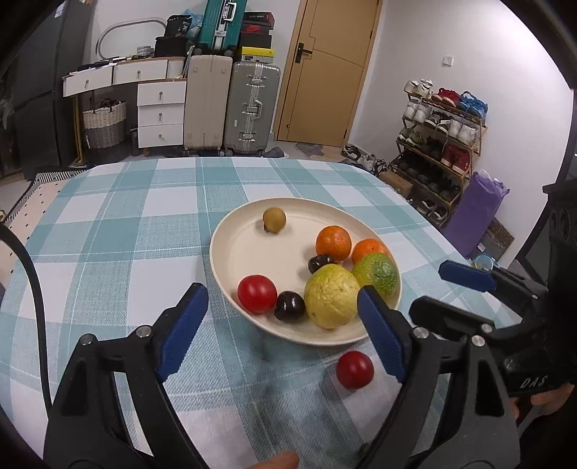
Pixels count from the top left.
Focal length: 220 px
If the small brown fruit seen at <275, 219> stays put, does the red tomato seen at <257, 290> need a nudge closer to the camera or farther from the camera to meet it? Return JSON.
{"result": "farther"}
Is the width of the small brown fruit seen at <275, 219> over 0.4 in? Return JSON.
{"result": true}
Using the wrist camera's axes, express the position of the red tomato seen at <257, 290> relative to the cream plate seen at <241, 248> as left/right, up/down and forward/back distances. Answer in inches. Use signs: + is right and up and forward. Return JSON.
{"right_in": 0.9, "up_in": -1.0, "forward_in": -2.7}
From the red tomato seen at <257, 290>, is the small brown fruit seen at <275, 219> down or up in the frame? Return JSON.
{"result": "up"}
